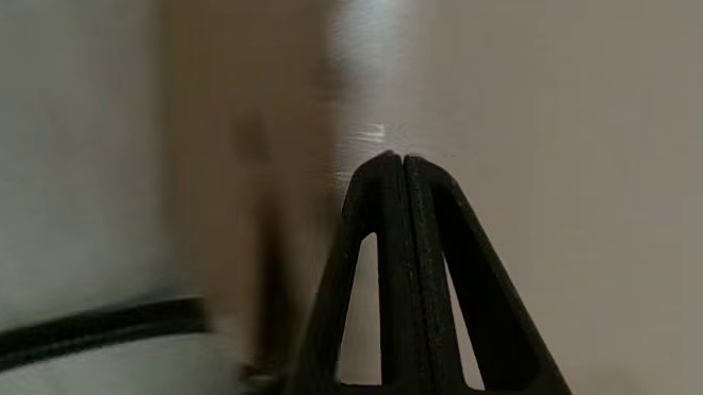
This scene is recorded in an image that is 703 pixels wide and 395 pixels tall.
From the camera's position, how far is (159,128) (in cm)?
33.3

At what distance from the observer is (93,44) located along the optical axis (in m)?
0.286

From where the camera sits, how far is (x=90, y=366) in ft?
1.253

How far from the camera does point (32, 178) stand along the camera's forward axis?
319mm

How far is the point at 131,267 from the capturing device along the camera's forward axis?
379 millimetres

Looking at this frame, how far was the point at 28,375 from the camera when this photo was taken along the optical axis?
1.207 feet

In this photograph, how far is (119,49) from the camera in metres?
0.293

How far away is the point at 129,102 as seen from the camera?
0.312m

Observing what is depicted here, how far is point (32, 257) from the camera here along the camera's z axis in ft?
1.139
